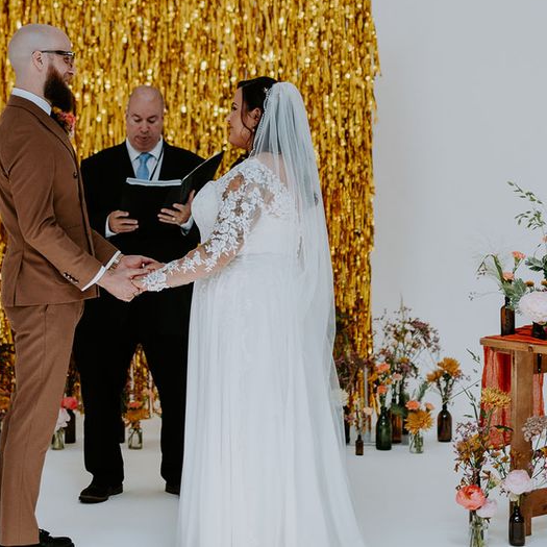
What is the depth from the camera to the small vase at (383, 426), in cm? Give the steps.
Edges: (384, 406), (383, 451)
Real span across the line of sight: about 20.2 cm
Apparent span = sqrt((384 - 383)^2 + (451 - 406)^2) = 45 px
Focal length: about 1030 px
Distance = focal length * real span / apparent span = 1030 * 20.2 / 45 = 462.4 cm
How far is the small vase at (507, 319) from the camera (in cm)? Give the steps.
Edges: (507, 296), (507, 335)
Real span across the line of sight: about 14.1 cm
Apparent span = 335 - 296 = 39 px
Distance = focal length * real span / apparent span = 1030 * 14.1 / 39 = 372.4 cm
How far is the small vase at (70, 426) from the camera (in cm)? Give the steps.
Edges: (70, 409), (70, 444)
Real span across the line of sight: about 16.3 cm
Apparent span = 444 - 409 = 35 px
Distance = focal length * real span / apparent span = 1030 * 16.3 / 35 = 479.7 cm
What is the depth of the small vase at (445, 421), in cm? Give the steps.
Edges: (444, 403), (444, 443)
Real span across the line of sight: about 18.3 cm
Apparent span = 443 - 403 = 40 px
Distance = focal length * real span / apparent span = 1030 * 18.3 / 40 = 471.2 cm
